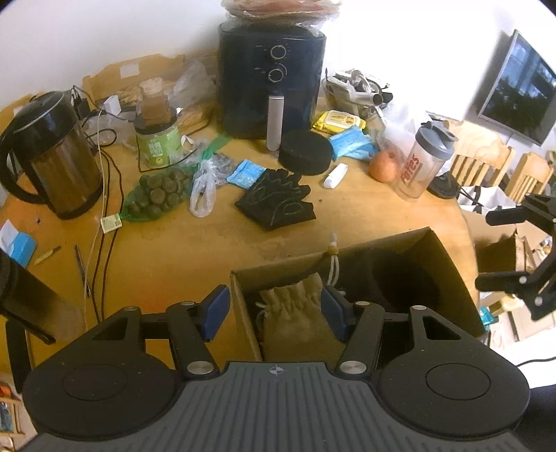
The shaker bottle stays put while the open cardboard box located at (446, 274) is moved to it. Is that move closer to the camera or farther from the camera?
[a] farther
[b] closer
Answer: [a] farther
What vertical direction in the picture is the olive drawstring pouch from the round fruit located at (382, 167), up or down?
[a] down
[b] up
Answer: [a] down
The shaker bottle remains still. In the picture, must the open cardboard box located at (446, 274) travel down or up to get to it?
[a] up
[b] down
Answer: [a] up
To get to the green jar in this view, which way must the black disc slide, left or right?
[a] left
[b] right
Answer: [a] left
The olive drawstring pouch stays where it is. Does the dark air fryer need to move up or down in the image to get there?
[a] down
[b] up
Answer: [a] down
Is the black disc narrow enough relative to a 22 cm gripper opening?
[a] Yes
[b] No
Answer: [a] Yes
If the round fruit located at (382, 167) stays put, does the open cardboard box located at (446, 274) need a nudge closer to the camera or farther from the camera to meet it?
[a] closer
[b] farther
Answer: [b] farther
